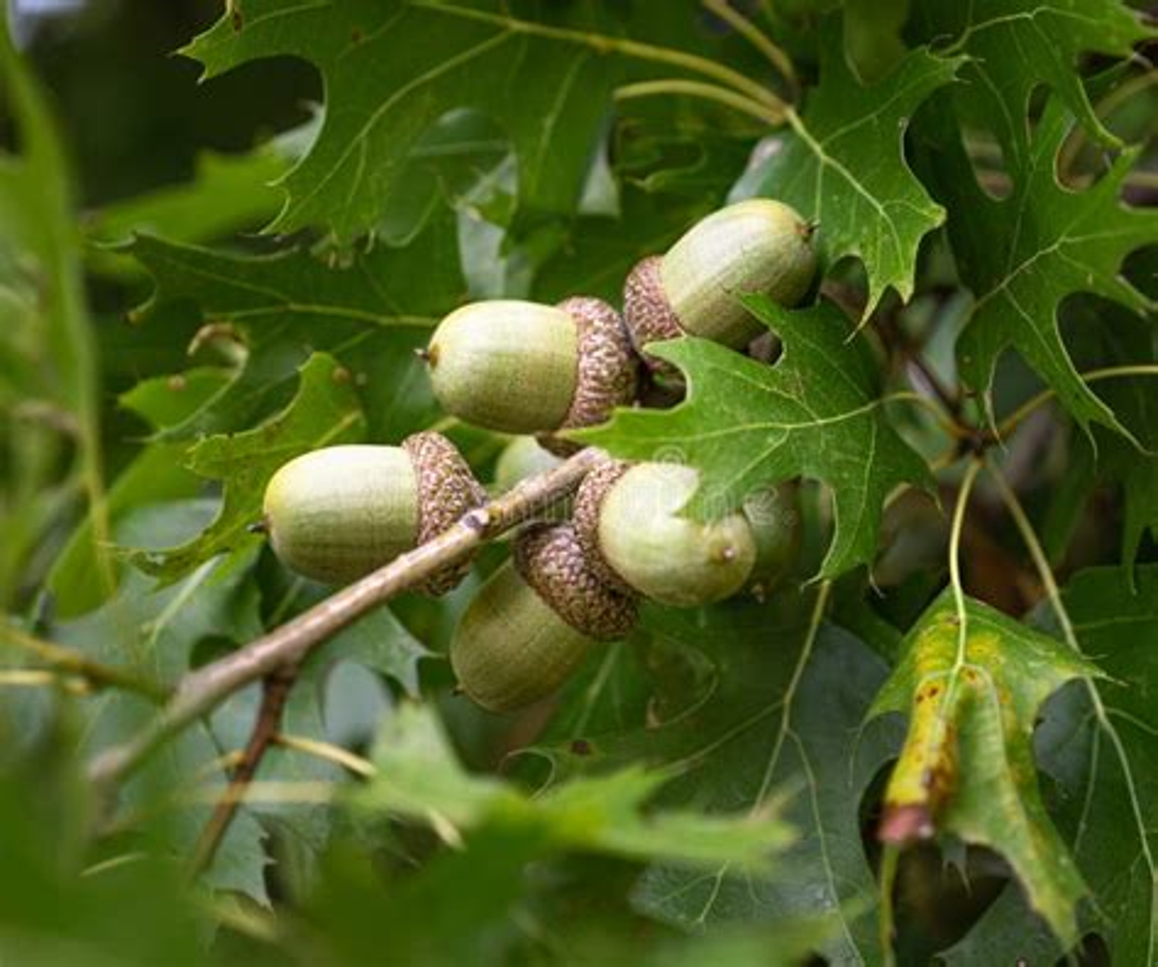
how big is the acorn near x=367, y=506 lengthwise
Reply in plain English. The true length of the acorn near x=367, y=506, not its pixel size, is 2.6 cm.
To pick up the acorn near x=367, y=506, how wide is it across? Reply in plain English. A grasp on the acorn near x=367, y=506 requires a jaw opening of about 1.4 cm.
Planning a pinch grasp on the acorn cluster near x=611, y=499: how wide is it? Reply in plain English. The physical width of the acorn cluster near x=611, y=499 comes out to 4.5 cm.
